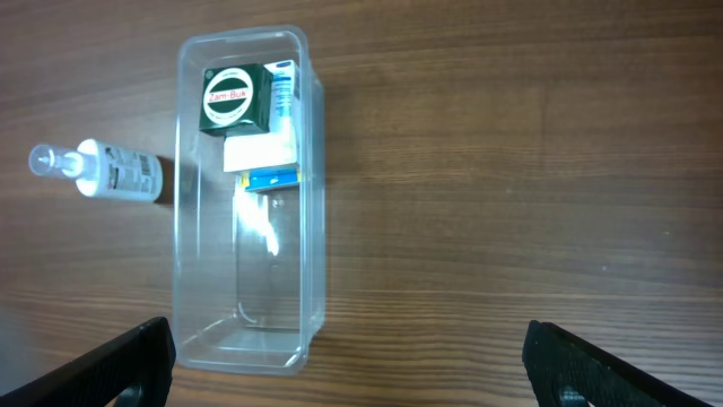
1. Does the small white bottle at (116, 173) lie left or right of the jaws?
left
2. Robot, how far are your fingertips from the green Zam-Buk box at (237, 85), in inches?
12 inches
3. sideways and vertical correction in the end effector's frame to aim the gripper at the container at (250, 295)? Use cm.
left 13 centimeters / down 21 centimeters
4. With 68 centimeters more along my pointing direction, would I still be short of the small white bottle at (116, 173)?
nope
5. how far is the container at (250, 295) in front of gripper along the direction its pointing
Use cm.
28 centimeters
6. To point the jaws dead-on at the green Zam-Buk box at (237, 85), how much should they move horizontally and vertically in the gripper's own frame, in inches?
left 5 inches / up 1 inch
